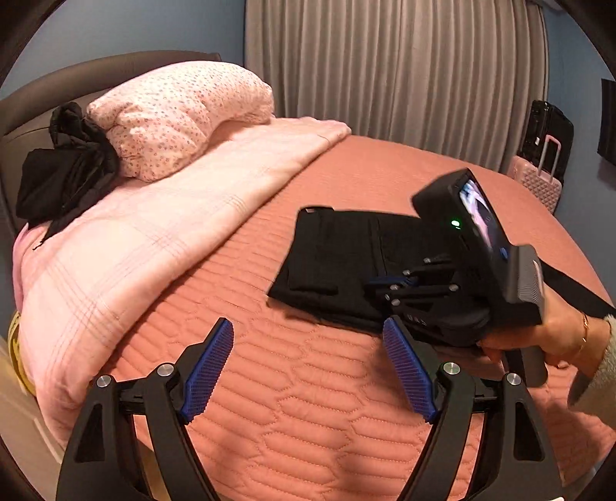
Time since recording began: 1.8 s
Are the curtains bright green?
No, they're grey
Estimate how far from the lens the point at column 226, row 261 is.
31.9 cm
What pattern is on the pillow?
Small floral print
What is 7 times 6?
Seven times six is 42.
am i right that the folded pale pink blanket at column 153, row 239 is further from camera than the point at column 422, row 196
yep
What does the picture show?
A hand holds a black gripper device over a dark folded garment on a quilted bed, with a pillow, curtains and suitcases behind.
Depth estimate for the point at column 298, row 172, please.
60.3 cm
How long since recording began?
1.8 s
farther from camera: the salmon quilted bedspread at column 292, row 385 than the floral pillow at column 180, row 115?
nope
